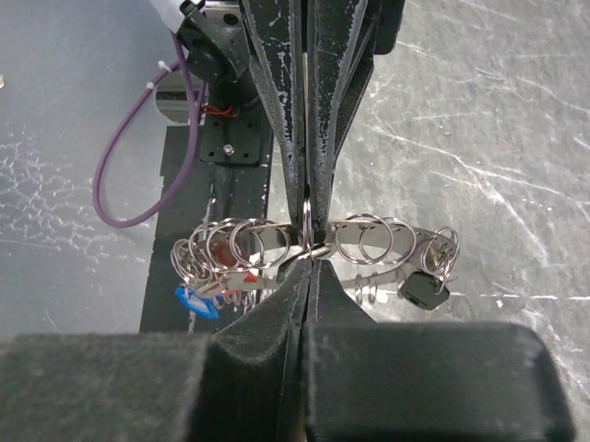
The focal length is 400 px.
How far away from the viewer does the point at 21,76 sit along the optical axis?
1.754 feet

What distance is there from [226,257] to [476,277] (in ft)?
1.078

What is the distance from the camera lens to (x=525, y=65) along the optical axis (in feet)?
1.605

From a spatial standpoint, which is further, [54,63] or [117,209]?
[54,63]

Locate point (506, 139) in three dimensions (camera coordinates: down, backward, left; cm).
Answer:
(-9.9, -46.1, -25.6)

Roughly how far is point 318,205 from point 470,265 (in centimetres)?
34.6

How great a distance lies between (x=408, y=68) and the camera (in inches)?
19.68

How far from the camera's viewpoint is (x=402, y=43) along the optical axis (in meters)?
0.512

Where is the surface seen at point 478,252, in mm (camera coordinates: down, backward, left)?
(35, -424, -202)

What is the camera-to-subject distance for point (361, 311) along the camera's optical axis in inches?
3.67

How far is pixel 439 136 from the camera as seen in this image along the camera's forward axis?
18.44 inches

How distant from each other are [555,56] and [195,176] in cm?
48.3

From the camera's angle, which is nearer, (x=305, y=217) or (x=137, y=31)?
(x=305, y=217)

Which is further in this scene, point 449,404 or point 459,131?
point 459,131

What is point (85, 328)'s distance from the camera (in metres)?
0.433

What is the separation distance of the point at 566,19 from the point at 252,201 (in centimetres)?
48.8

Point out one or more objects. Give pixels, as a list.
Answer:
- black-headed key [418,289]
- blue tag [194,302]

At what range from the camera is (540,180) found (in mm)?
443
